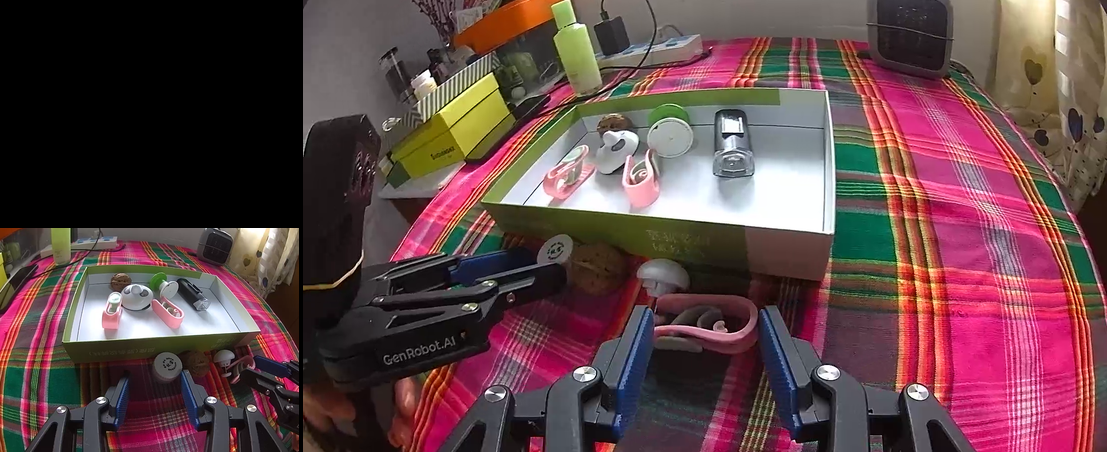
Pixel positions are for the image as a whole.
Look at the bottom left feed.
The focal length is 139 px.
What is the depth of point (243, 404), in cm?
12.7
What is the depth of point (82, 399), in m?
0.104
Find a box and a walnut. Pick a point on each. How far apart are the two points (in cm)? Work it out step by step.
Box: pixel (160, 347), depth: about 12.6 cm
Walnut: pixel (198, 364), depth: about 12.4 cm
Gap in the image plane: about 3.9 cm
Depth gap = 12.6 - 12.4 = 0.2 cm
Distance = sqrt(gap in the image plane^2 + depth gap^2) = sqrt(3.9^2 + 0.2^2) = 3.9 cm
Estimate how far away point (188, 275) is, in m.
0.229
